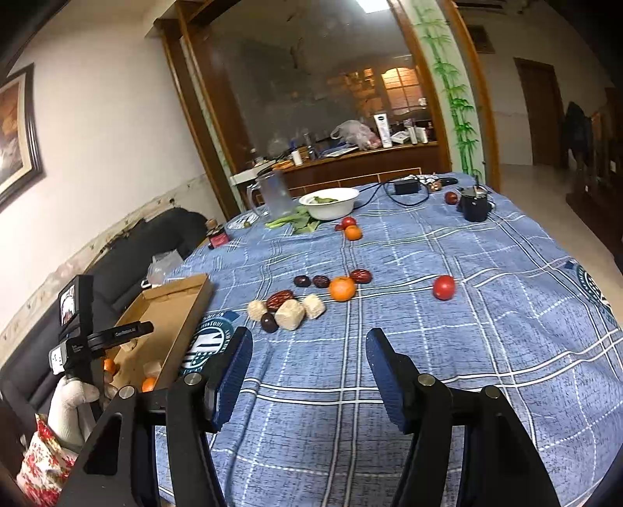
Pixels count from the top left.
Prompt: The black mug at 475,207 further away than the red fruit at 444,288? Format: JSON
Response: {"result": true}

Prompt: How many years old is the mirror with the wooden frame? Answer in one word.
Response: Unknown

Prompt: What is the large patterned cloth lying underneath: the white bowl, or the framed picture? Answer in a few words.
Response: The white bowl

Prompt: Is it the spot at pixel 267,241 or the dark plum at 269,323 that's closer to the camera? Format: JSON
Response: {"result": "dark plum at 269,323"}

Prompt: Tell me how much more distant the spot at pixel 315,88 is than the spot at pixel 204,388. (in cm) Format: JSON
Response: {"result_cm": 94}

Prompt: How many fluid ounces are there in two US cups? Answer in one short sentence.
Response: Two US cups are 16 fluid ounces.

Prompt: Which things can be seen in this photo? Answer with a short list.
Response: Bowl, tomatoes, orange fruits, cardboard box, cloth, mirror, robot gripper

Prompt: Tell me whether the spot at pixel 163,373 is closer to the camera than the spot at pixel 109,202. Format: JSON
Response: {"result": true}

